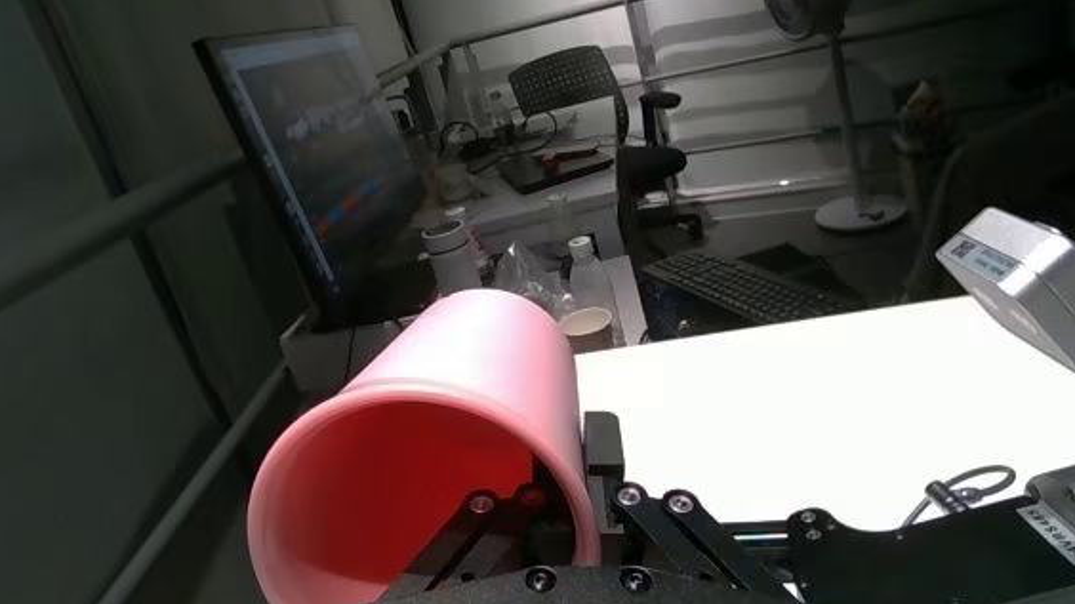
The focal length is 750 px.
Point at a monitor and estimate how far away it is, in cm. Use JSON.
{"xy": [304, 159], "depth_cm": 98.9}
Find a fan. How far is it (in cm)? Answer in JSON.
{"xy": [814, 4], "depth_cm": 242.5}
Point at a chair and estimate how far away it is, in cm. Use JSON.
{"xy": [568, 77], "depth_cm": 294.8}
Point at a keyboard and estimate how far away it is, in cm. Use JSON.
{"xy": [753, 284], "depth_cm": 120.4}
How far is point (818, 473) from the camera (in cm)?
49.3
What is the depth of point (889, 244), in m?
2.581
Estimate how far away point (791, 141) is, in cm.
307.4
